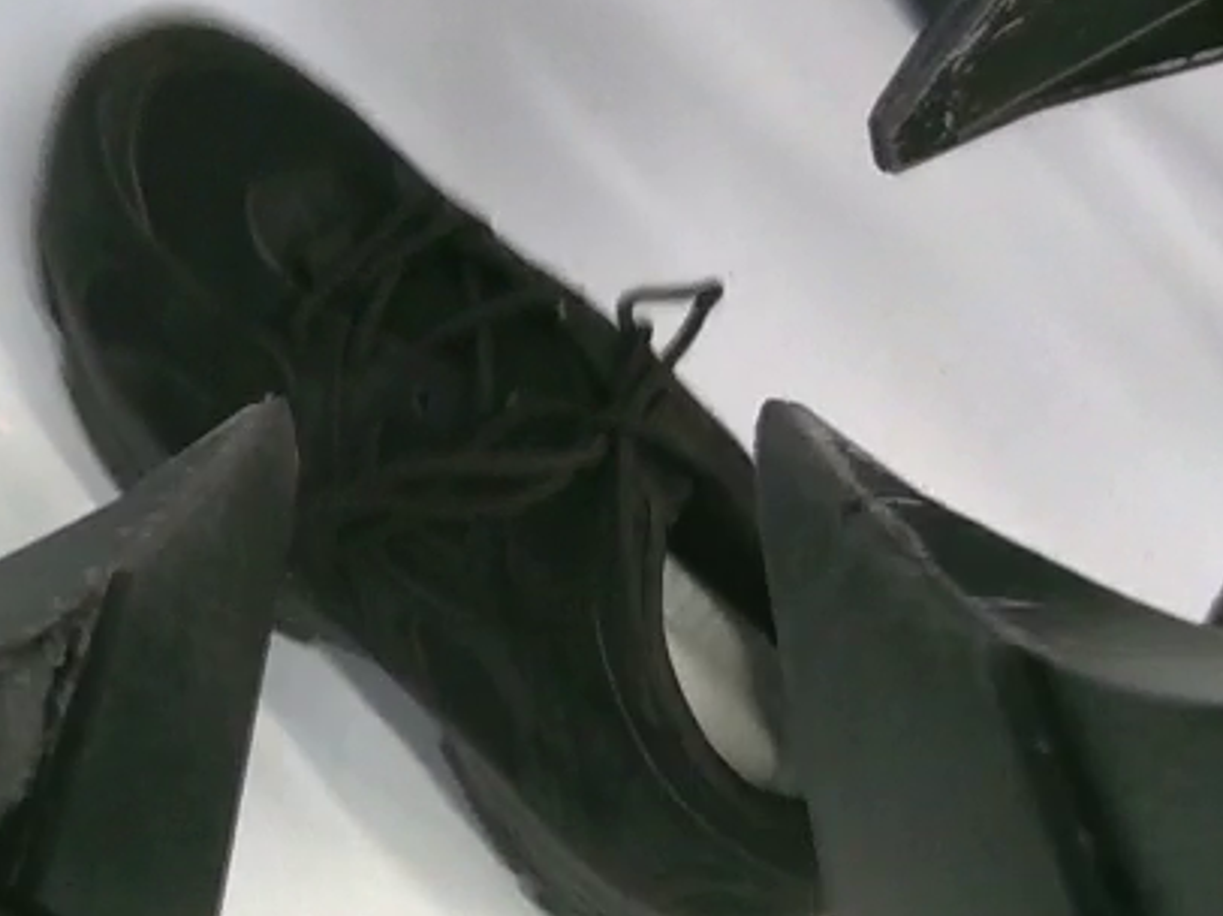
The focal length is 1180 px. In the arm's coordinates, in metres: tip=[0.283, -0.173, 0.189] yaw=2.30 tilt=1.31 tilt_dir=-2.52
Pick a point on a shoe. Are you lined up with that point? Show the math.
Shoe: pixel (513, 462)
Spot straight below the gripper: (308, 596)
Offset right in the image ≈ 0.032 m
Offset up in the image ≈ 0.021 m
Image right, in the arm's axes = (cos(yaw), sin(yaw)) = (cos(2.30), sin(2.30)) = (-0.666, 0.746)
Image up, in the arm's axes = (-sin(yaw), cos(yaw)) = (-0.746, -0.666)
Move = offset right · image right + offset up · image up = 0.032 · (-0.666, 0.746) + 0.021 · (-0.746, -0.666) = (-0.037, 0.010) m
Target = tip + move = (0.283, -0.173) + (-0.037, 0.010) = (0.246, -0.163) m
Length of the move = √((-0.037)² + 0.010²) = 0.038 m
Lined up (within 0.02 m)? 0.038 ≥ 0.02, so no
